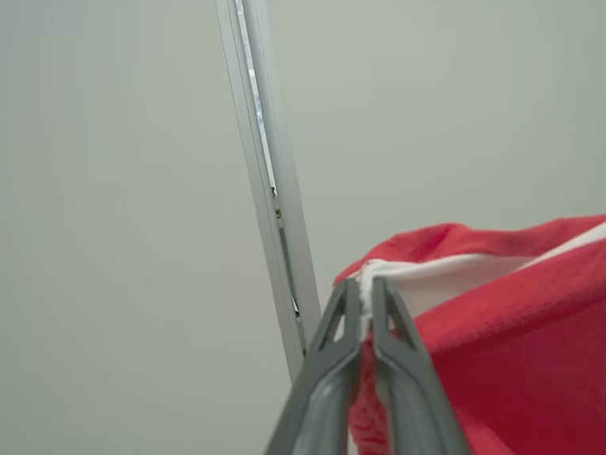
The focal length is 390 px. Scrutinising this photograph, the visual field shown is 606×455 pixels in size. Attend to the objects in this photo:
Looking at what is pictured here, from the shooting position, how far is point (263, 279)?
653 millimetres

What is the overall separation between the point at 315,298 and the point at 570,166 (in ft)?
2.233

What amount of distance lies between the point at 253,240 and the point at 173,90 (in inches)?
9.61

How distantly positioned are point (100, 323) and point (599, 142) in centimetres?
109.7

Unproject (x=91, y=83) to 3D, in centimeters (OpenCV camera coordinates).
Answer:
(-27.9, -19.1, 58.7)

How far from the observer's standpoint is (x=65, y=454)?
568mm

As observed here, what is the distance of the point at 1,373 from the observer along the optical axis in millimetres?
553

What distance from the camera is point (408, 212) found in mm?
712

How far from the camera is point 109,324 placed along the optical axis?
0.590 metres

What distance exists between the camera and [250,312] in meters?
0.646

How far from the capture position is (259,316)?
649 mm

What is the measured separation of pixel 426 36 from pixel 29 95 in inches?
24.44

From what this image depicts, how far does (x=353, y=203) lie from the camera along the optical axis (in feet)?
2.245

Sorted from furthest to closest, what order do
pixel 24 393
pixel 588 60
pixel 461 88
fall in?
pixel 588 60 > pixel 461 88 > pixel 24 393

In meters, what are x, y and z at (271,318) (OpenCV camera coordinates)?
(-0.051, 0.152, 0.656)

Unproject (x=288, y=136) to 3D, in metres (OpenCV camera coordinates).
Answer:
(-0.019, -0.145, 0.655)

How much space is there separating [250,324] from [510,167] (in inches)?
24.06

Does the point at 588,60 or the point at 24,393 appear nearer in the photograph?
the point at 24,393

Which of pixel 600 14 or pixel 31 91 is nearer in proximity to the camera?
pixel 31 91

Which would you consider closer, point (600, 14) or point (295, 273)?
point (295, 273)

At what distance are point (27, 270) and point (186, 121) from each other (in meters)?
0.290

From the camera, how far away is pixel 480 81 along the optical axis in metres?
0.750

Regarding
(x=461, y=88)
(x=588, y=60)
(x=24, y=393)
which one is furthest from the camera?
(x=588, y=60)
